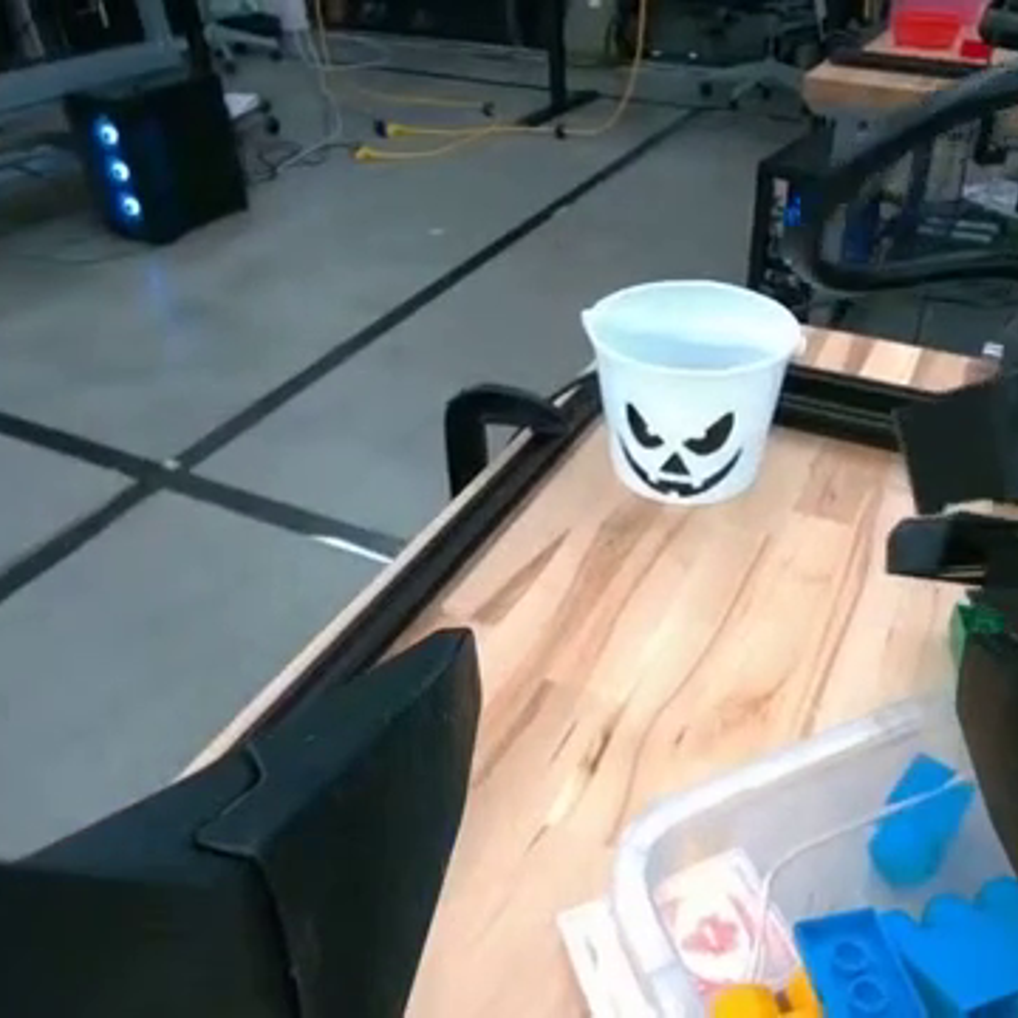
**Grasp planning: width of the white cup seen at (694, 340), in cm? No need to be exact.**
Close to 12 cm.

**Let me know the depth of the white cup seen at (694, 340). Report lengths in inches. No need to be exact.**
Roughly 27 in.

